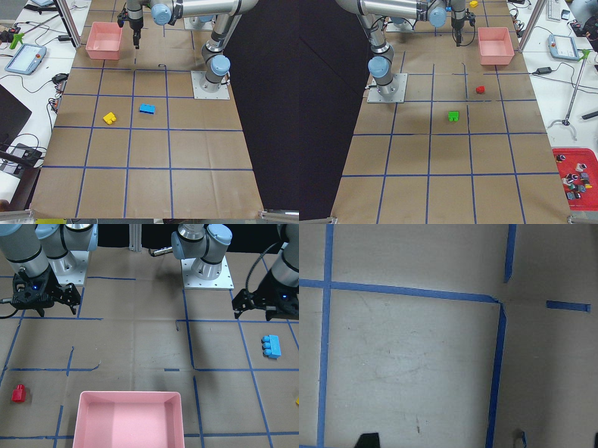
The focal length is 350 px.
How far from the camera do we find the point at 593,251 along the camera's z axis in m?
0.420

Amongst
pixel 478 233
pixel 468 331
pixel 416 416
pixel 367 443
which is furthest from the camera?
pixel 416 416

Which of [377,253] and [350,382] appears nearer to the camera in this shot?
[377,253]

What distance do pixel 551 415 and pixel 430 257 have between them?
265 mm

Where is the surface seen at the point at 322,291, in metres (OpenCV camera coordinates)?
(-0.159, -0.056, 0.447)

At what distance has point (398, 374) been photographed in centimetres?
47.0

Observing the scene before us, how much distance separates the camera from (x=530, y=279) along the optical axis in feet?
1.418

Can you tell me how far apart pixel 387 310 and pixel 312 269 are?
10.4 centimetres

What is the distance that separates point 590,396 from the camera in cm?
46.8

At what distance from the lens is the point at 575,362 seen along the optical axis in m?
0.457

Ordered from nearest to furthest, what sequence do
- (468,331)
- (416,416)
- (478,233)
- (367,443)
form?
(367,443)
(478,233)
(468,331)
(416,416)

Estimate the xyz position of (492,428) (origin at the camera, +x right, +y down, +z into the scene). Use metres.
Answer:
(0.060, 0.126, 0.485)

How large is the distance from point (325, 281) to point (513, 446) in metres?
0.331

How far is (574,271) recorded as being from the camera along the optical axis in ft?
1.401

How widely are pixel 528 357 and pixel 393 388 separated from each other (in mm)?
183

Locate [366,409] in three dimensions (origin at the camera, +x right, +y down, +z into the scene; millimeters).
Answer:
(-110, 99, 485)

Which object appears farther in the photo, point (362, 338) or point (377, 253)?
point (362, 338)

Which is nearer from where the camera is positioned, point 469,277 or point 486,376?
point 469,277

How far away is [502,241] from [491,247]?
0.053ft

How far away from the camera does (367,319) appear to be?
45.4cm

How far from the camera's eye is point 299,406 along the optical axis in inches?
19.21

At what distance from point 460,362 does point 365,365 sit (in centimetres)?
12.4

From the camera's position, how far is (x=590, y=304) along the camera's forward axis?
17.20 inches
